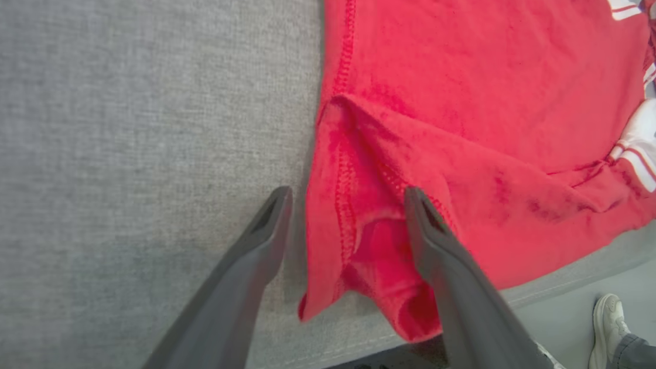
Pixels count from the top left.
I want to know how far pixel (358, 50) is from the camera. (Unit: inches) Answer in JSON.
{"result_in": 4.9}
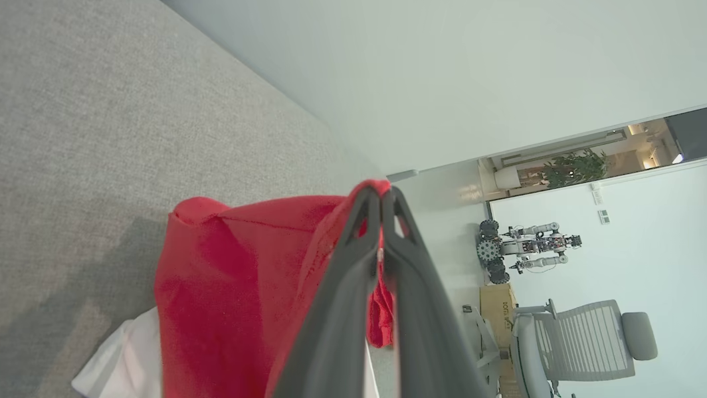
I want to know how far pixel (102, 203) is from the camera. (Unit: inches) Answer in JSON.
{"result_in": 7.7}
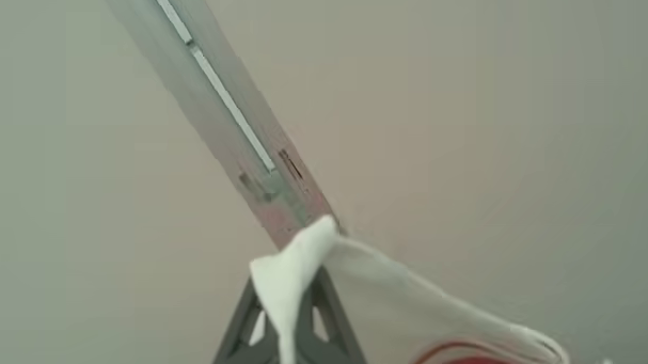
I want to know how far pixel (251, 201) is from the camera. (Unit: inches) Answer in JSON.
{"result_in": 19.7}
